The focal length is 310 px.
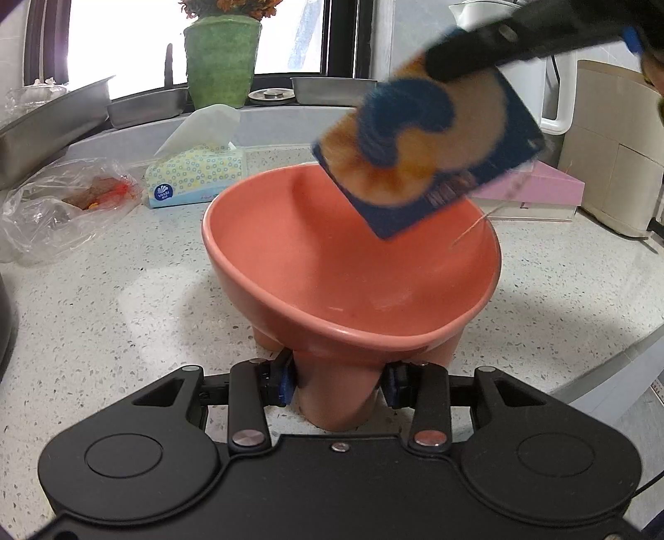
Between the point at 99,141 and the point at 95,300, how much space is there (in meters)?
0.327

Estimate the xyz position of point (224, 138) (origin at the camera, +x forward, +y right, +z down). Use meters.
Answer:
(0.339, -0.145, -0.166)

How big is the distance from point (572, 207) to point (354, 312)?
1.374ft

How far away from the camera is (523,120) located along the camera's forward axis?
0.312ft

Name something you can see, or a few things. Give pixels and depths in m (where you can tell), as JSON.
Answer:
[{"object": "tissue box", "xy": [194, 173], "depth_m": 0.326}, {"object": "counter", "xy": [124, 290], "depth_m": 0.201}, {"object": "sponge", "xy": [426, 153]}]

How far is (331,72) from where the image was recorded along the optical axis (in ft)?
1.697

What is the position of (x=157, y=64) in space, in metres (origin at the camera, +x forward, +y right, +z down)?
(0.453, -0.387, -0.440)

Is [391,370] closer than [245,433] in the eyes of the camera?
No

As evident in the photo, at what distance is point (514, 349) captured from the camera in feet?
0.572

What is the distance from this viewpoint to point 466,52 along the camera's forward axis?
0.281 feet

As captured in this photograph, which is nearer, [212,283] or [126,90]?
[212,283]

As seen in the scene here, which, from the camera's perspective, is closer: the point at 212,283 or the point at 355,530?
the point at 355,530

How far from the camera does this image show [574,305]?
0.213 metres

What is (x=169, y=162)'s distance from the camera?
31.7 cm

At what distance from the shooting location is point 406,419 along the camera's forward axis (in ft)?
0.448

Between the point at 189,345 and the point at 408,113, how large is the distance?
170mm

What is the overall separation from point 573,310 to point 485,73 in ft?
0.706

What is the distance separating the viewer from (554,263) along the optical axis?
27.3 cm
